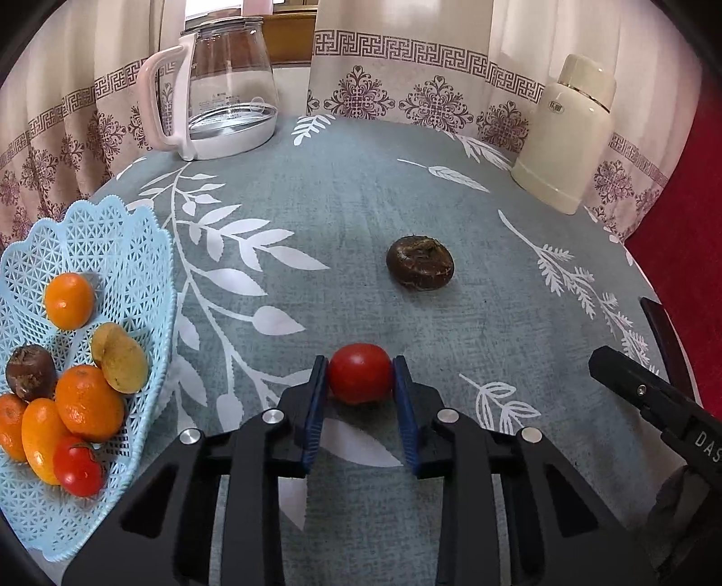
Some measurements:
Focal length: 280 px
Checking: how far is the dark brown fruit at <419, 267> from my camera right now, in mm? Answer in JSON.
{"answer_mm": 161}
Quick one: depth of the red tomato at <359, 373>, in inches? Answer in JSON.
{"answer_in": 4.3}
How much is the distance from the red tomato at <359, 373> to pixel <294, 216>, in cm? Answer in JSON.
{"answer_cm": 14.4}
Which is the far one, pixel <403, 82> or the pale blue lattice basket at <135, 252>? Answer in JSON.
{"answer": "pixel <403, 82>"}
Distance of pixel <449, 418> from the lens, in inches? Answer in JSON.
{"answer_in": 3.0}
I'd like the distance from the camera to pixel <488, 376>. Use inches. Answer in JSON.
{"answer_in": 5.4}
